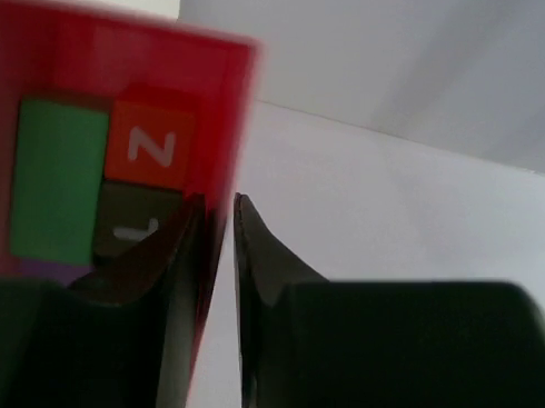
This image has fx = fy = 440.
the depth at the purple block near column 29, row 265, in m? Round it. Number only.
0.15

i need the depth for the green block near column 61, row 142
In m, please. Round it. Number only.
0.14

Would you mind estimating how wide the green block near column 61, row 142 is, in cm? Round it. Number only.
3

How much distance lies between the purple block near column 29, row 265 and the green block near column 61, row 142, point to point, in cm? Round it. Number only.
5

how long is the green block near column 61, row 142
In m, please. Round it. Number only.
0.05

